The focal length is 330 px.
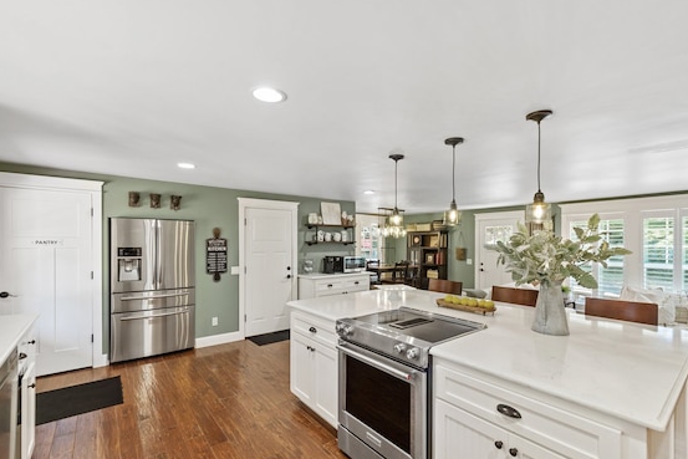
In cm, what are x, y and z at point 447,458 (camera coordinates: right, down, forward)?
(52, 116, 163)

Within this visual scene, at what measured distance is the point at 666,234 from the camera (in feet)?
16.2

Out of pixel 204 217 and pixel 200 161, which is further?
pixel 204 217

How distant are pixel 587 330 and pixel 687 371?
578 mm

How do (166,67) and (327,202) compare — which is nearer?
(166,67)

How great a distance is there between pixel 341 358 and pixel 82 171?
3616 millimetres

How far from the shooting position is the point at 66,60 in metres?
1.48

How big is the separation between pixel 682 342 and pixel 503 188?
3.21m

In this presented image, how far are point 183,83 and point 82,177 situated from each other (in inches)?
120

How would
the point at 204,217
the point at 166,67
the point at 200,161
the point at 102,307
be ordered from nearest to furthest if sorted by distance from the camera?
the point at 166,67, the point at 200,161, the point at 102,307, the point at 204,217

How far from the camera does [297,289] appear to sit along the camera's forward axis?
554 centimetres

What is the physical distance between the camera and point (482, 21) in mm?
1173

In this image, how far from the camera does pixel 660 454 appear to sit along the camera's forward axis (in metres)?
1.16

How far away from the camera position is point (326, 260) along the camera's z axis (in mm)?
5787

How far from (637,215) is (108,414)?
739 centimetres

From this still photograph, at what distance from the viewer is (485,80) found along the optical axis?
63.2 inches

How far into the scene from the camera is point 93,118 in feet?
7.12

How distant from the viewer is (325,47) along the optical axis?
53.6 inches

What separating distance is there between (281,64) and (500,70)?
995mm

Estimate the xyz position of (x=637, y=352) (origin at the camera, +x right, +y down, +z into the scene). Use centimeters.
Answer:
(147, 62, 160)

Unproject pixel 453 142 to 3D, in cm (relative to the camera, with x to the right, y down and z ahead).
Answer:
(85, -67, 255)

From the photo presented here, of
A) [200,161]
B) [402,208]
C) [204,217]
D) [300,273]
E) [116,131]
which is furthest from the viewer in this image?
[402,208]

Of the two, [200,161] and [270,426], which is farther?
[200,161]
